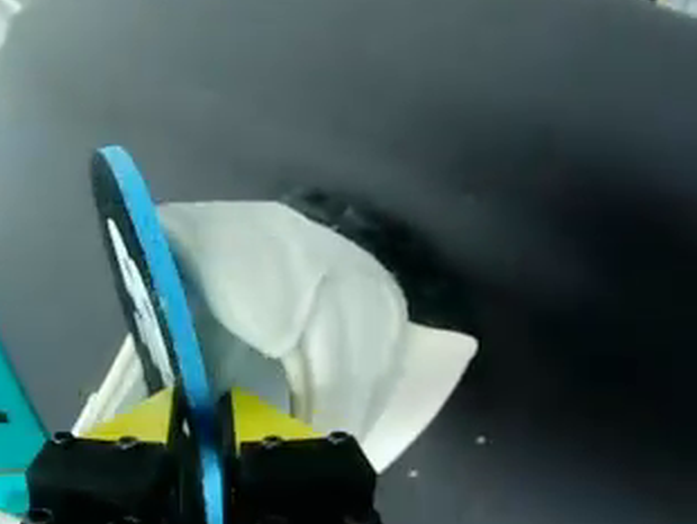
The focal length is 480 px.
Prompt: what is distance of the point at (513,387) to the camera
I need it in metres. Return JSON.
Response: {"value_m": 0.168}

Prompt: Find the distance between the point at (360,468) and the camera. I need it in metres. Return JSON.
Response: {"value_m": 0.085}

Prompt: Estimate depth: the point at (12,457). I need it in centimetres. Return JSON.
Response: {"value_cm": 25.7}

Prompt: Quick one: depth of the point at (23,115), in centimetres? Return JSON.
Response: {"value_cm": 42.6}

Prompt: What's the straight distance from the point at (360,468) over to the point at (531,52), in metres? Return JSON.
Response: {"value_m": 0.177}

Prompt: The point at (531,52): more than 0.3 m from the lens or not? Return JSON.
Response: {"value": false}

